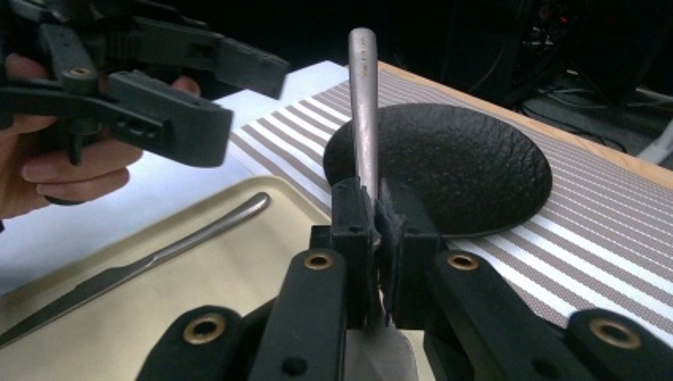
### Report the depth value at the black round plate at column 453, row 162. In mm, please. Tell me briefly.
Estimated at 344 mm.

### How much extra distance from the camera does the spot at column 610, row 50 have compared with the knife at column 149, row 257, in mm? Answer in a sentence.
The spot at column 610, row 50 sits 1088 mm further back.

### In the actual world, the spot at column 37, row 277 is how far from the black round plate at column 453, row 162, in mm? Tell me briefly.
Estimated: 377 mm.

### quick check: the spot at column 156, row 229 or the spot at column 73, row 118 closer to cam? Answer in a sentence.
The nearer one is the spot at column 73, row 118.

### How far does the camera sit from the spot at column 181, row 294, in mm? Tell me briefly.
Somewhere near 252 mm.

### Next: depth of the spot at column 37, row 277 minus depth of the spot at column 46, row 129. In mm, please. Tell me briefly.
About 98 mm.

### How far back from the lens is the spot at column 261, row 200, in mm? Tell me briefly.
316 mm from the camera.

